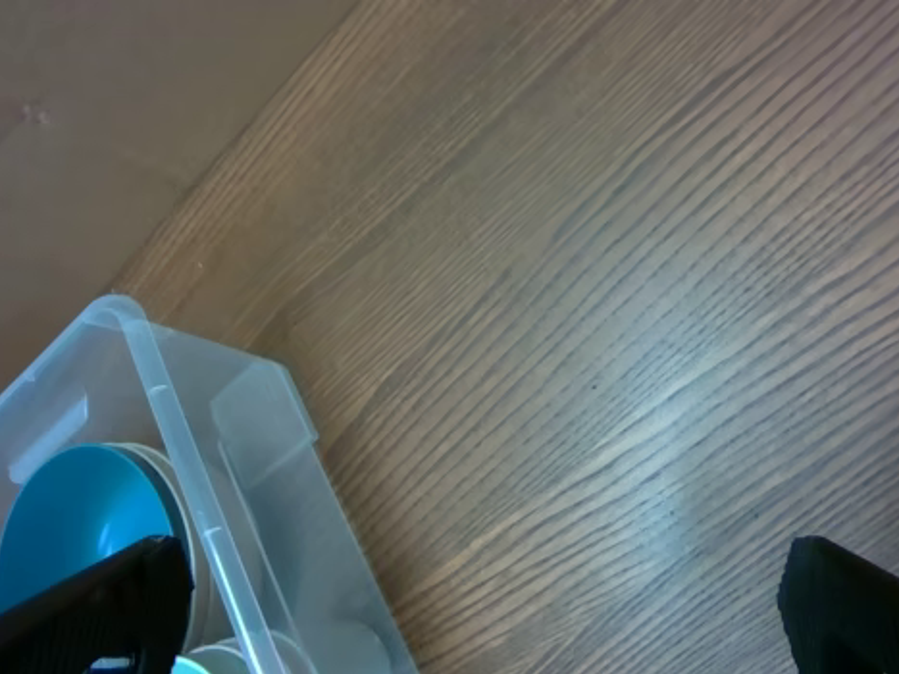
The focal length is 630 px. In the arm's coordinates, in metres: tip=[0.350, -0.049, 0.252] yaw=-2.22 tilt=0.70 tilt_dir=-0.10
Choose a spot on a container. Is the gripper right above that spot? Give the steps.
Container: at (247, 465)
Spot straight below the gripper: (674, 479)
Error right in the image ≈ -0.293 m
Error up in the image ≈ 0.000 m
Image right, in the arm's axes = (cos(yaw), sin(yaw)) = (cos(-2.22), sin(-2.22)) = (-0.605, -0.797)
Image up, in the arm's axes = (-sin(yaw), cos(yaw)) = (0.797, -0.605)
Move = error right × image right + error up × image up = -0.293 × (-0.605, -0.797) + 0.000 × (0.797, -0.605) = (0.177, 0.234) m
Target = tip + move = (0.350, -0.049) + (0.177, 0.234) = (0.527, 0.185) m
Distance to move = √(0.177² + 0.234²) = 0.293 m
Lined up (within 0.02 m)? 0.293 ≥ 0.02, so no
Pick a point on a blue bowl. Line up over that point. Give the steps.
Blue bowl: at (89, 507)
Spot straight below the gripper: (674, 479)
Error right in the image ≈ -0.385 m
Error up in the image ≈ -0.030 m
Image right, in the arm's axes = (cos(yaw), sin(yaw)) = (cos(-2.22), sin(-2.22)) = (-0.605, -0.797)
Image up, in the arm's axes = (-sin(yaw), cos(yaw)) = (0.797, -0.605)
Move = error right × image right + error up × image up = -0.385 × (-0.605, -0.797) + (-0.030) × (0.797, -0.605) = (0.209, 0.325) m
Target = tip + move = (0.350, -0.049) + (0.209, 0.325) = (0.559, 0.276) m
Distance to move = √(0.209² + 0.325²) = 0.386 m
Lined up before the move (within 0.02 m)? 0.386 ≥ 0.02, so no
